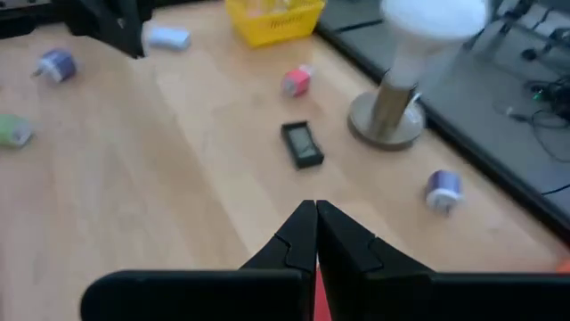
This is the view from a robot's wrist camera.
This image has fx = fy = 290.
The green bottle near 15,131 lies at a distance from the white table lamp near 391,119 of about 43.2 centimetres.
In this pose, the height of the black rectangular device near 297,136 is 1.6 centimetres.
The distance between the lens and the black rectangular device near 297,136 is 35.8 centimetres.
